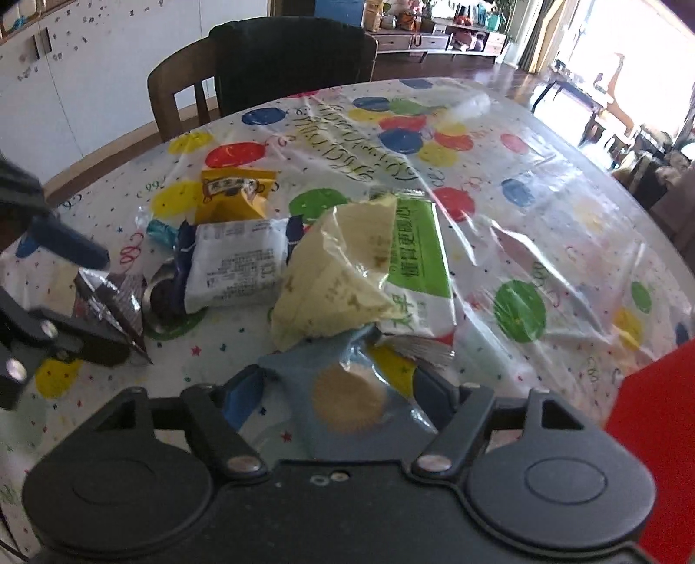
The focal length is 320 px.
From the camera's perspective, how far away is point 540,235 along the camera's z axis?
0.814ft

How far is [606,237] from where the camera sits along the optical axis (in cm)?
26.8

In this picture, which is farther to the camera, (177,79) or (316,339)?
(177,79)

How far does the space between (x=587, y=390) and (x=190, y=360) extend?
26.5 centimetres

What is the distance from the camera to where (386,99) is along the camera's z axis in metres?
0.342

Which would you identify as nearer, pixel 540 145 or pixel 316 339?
pixel 316 339

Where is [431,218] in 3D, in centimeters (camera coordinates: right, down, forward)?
(6.0, -5.2, 20.8)

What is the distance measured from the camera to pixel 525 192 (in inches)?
10.96

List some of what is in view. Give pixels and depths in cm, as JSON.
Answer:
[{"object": "light blue packet", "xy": [348, 399], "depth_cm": 14.5}, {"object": "pale yellow packet", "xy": [339, 269], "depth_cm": 13.8}, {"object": "dark garment", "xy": [291, 61], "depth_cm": 47.4}]

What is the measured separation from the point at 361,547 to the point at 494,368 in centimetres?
16.5

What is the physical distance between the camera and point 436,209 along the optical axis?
0.239m

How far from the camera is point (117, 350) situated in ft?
0.386

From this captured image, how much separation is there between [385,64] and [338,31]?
233.9 centimetres

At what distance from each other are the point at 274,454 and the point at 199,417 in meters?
0.089

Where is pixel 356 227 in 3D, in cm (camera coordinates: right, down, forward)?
(0.8, -3.5, 16.4)

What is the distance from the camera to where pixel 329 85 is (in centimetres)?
54.3

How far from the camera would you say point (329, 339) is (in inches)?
6.29

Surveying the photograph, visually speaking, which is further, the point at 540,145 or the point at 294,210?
the point at 540,145
